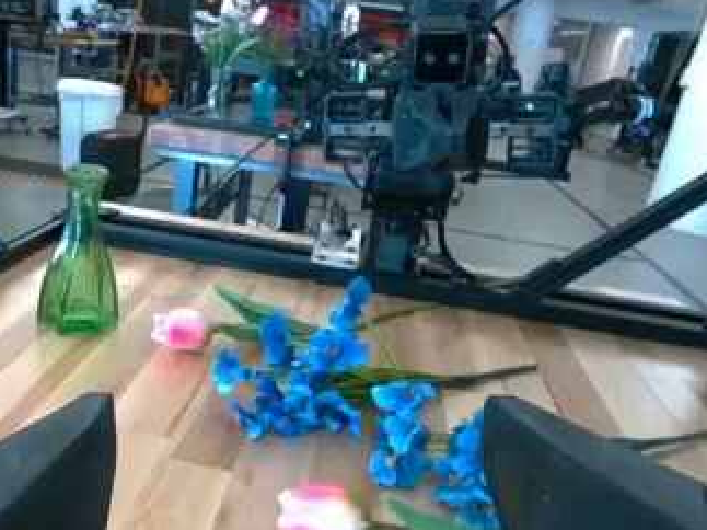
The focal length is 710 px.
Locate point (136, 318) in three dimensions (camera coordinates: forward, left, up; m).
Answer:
(0.589, 0.187, -0.046)

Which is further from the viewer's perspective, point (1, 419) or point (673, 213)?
point (673, 213)

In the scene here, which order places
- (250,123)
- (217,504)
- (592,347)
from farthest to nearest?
(250,123)
(592,347)
(217,504)

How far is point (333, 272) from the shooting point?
76.1 centimetres

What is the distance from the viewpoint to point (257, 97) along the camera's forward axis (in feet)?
7.04

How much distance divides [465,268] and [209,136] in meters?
1.29

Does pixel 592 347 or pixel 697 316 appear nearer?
pixel 592 347

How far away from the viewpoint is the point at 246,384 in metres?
0.50

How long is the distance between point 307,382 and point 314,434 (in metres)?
0.04

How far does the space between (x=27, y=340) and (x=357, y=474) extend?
27.3 centimetres

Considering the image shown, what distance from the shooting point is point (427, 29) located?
0.58 metres

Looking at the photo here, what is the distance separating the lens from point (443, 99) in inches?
21.82

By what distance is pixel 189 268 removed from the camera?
739 mm

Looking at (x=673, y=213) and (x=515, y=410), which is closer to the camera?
(x=515, y=410)

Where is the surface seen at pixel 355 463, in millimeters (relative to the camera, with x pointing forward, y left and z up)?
(437, 0, -123)

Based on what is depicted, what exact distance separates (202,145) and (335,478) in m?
1.64

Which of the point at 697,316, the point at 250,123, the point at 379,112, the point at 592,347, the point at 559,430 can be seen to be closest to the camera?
the point at 559,430

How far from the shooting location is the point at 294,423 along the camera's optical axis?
17.90 inches

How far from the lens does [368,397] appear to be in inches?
19.25

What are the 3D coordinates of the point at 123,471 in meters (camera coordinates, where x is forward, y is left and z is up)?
(0.380, 0.130, -0.117)

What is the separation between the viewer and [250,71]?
217.9 centimetres

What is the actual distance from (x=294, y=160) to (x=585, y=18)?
2.67 m

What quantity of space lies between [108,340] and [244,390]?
5.02 inches
